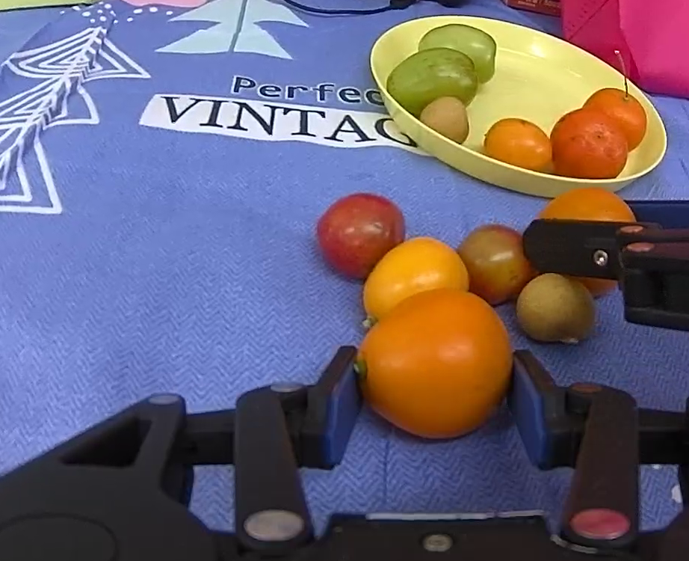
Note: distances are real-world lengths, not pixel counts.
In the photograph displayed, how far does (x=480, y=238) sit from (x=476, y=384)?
3.17 inches

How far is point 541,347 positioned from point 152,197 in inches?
6.51

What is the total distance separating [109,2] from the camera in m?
0.36

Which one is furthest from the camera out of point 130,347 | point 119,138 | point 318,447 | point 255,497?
point 119,138

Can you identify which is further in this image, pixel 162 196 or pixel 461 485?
pixel 162 196

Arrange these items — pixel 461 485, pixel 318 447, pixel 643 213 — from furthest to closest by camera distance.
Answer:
pixel 643 213
pixel 461 485
pixel 318 447

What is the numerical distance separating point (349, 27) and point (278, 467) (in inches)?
14.18

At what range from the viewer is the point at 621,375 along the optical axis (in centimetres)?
17.9

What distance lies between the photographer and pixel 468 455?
15.5cm

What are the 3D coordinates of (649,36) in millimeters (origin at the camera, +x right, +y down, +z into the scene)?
(216, -175, 329)

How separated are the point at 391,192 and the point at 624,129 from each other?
14.1 cm

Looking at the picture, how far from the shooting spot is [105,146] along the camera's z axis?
24.2 centimetres

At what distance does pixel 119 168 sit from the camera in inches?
9.19

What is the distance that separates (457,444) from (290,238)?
0.341ft

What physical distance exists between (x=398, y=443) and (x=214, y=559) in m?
0.10

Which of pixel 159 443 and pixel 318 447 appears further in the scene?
pixel 318 447

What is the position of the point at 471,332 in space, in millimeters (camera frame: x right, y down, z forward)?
(31, 13, 135)

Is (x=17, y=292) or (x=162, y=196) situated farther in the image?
(x=162, y=196)

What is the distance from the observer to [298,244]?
0.22m

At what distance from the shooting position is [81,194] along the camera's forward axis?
8.67 inches

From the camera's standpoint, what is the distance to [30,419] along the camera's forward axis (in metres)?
0.14

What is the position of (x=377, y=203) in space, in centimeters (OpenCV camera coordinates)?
(1.2, -2.8, 20.2)

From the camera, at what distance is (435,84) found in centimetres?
26.9
